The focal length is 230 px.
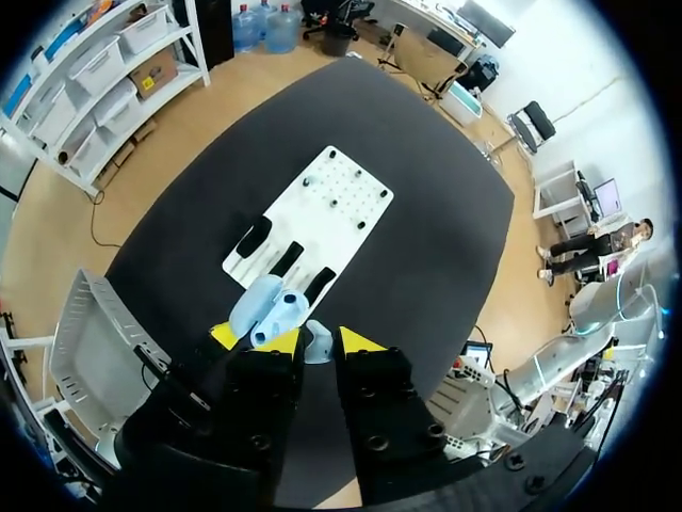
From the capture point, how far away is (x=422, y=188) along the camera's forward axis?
437 millimetres

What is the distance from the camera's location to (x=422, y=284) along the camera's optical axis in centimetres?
40.0

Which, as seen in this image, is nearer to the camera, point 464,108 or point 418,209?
point 418,209

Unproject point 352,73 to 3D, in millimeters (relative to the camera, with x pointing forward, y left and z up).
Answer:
(469, -67, 474)

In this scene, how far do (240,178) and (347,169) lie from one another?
0.648ft

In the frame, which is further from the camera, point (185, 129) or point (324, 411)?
point (185, 129)

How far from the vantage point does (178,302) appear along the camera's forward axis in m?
0.31

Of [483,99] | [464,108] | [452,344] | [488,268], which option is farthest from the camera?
[483,99]

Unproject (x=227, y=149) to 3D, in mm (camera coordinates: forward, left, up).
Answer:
(371, 190, 189)

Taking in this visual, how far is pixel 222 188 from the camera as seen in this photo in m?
0.36

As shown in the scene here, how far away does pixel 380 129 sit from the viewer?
0.45 m

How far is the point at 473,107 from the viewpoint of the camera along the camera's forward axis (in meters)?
1.51

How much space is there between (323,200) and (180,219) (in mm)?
257

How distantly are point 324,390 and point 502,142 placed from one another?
2.85 m

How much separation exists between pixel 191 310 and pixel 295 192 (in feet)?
0.88

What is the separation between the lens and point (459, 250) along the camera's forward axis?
1.416 ft

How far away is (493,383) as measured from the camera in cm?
38.4
